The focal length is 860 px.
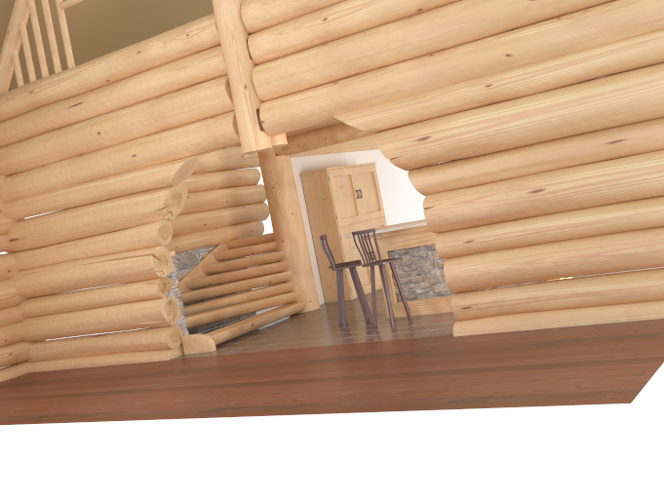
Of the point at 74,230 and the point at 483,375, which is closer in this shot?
the point at 483,375

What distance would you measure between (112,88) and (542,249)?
260 inches

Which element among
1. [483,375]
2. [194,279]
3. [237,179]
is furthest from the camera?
[237,179]

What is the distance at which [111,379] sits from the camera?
37.7 ft

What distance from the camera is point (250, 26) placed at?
10925 mm

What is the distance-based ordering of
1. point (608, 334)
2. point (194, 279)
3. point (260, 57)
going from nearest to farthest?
point (608, 334) → point (260, 57) → point (194, 279)

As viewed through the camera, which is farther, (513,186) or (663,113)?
(513,186)

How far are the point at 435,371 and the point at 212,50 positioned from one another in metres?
5.56

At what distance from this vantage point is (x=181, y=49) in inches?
454

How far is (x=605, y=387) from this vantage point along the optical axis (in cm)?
651

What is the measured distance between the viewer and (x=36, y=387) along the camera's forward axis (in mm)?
12113

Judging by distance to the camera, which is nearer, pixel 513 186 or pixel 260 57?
pixel 513 186

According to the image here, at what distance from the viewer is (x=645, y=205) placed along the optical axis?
8.70m

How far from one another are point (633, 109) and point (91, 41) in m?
9.85

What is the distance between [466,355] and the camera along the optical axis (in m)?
8.67

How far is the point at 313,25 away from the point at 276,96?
1.05 metres

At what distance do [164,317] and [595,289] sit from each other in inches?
238

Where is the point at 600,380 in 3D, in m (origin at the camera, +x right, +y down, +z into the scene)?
(2.05, 1.01, 6.74)

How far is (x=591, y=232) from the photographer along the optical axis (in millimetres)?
9008

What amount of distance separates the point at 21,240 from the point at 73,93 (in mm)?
2660

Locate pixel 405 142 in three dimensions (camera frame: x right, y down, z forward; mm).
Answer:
(833, -1213, 9852)

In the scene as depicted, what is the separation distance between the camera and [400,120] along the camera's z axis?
9.99 m

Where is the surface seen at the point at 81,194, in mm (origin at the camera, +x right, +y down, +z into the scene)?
(-3774, -821, 12887)
